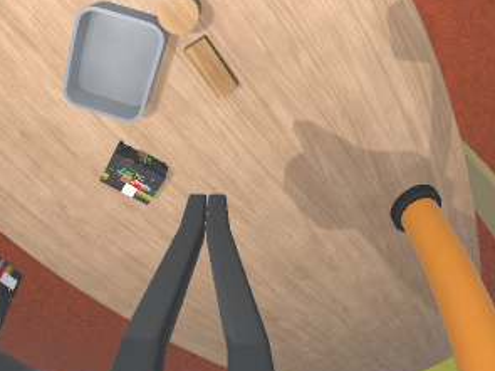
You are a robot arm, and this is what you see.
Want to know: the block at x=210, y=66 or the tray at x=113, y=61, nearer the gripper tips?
the block
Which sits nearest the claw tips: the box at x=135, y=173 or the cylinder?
the cylinder
